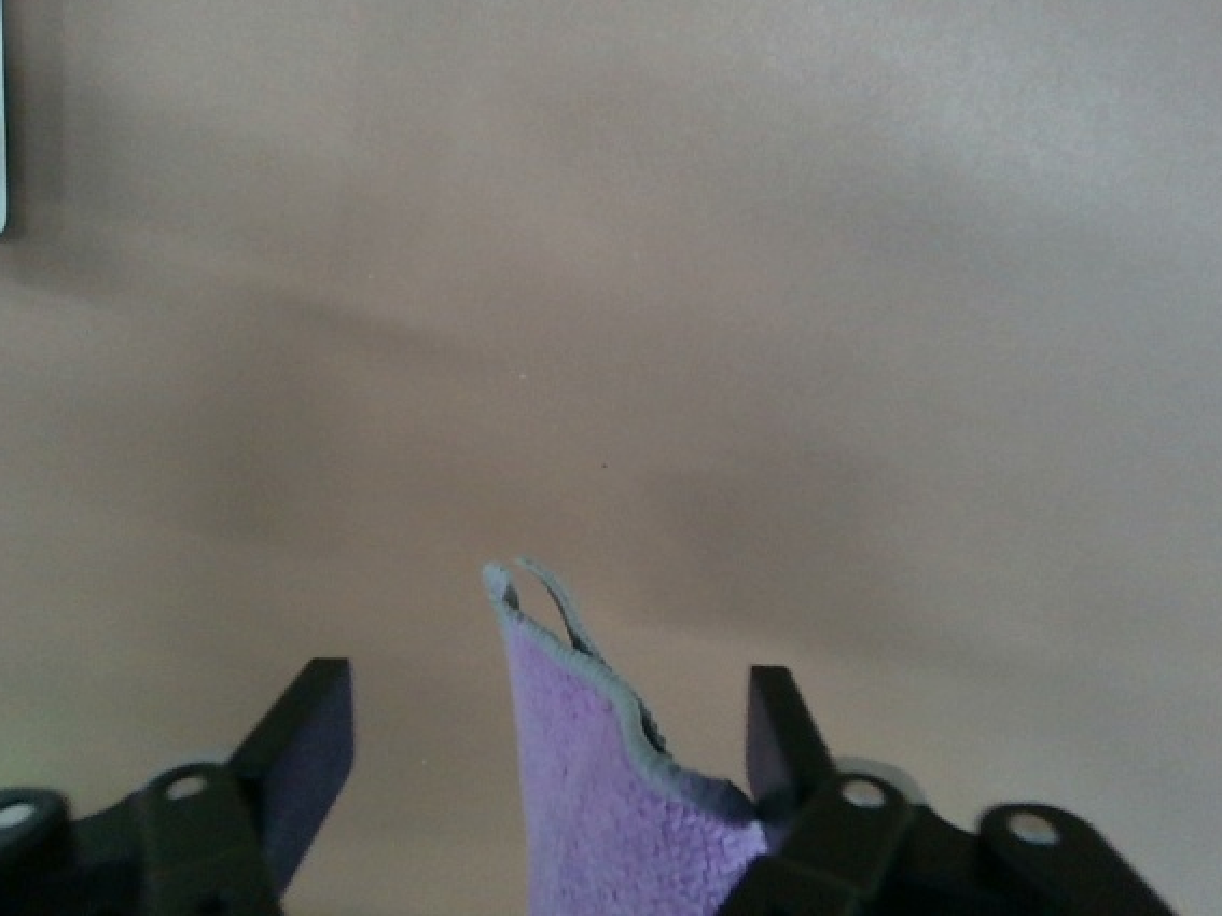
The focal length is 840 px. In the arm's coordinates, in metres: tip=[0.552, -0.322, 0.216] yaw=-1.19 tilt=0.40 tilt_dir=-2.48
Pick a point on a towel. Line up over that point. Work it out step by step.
Towel: pixel (634, 835)
Where the gripper would land: (515, 324)
Gap right in the image ≈ 0.014 m
Gap up in the image ≈ -0.012 m
Image right, in the arm's axes = (cos(yaw), sin(yaw)) = (cos(-1.19), sin(-1.19)) = (0.372, -0.928)
Image up, in the arm's axes = (-sin(yaw), cos(yaw)) = (0.928, 0.372)
Move = gap right · image right + gap up · image up = 0.014 · (0.372, -0.928) + (-0.012) · (0.928, 0.372) = (-0.006, -0.017) m
Goal = tip + move = (0.552, -0.322) + (-0.006, -0.017) = (0.546, -0.339) m
Length of the move = √((-0.006)² + (-0.017)²) = 0.018 m
Lined up before the move (within 0.02 m)? 0.018 < 0.02, so yes
